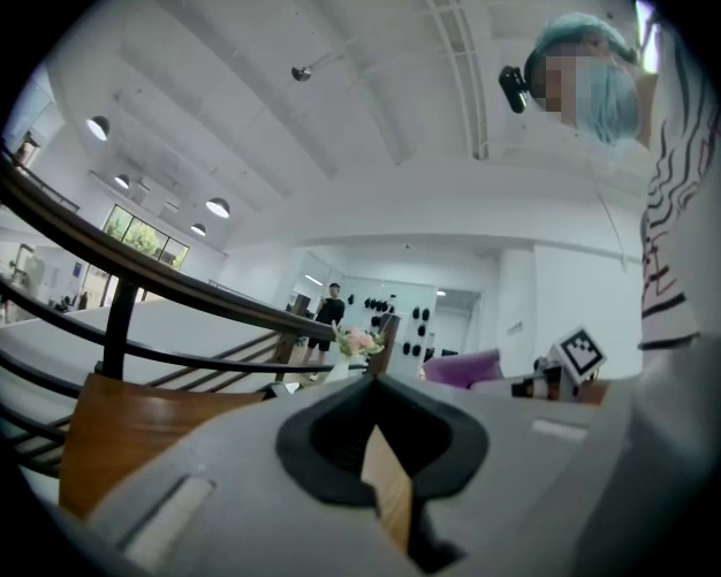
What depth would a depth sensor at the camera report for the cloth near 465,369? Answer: It's about 0.22 m away.
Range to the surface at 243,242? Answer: Close to 4.36 m.
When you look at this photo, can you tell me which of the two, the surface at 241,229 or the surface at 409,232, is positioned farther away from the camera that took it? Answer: The surface at 241,229, by depth.
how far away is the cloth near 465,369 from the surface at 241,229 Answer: The distance is about 6.34 m.
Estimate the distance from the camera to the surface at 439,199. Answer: 2.12 m from the camera.
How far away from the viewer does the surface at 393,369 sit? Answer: Depth: 4.10 m.
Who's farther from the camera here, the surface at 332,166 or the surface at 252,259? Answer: Looks like the surface at 252,259.
